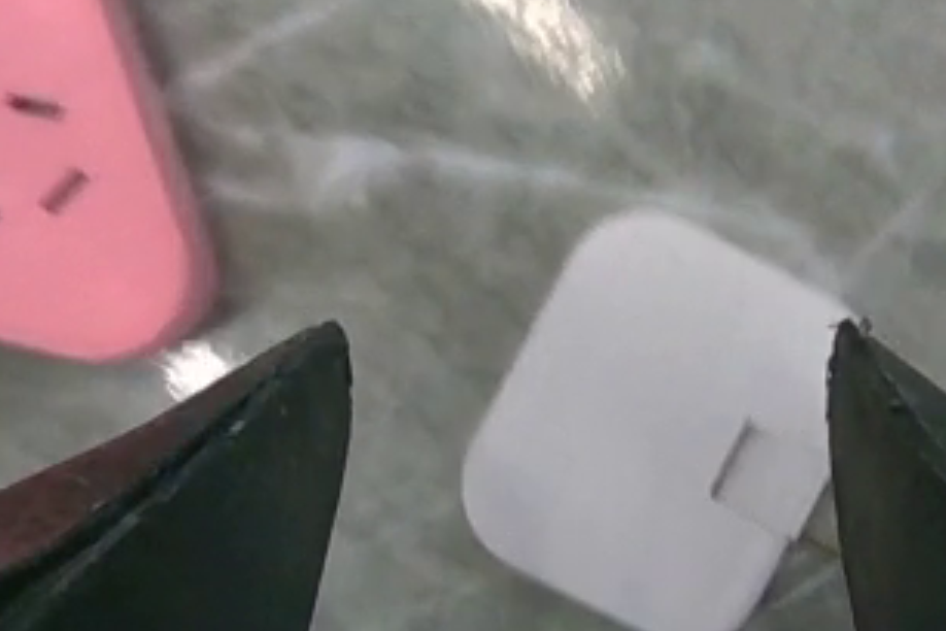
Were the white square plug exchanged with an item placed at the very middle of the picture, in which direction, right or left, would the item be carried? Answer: right
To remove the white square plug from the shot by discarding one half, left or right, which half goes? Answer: right
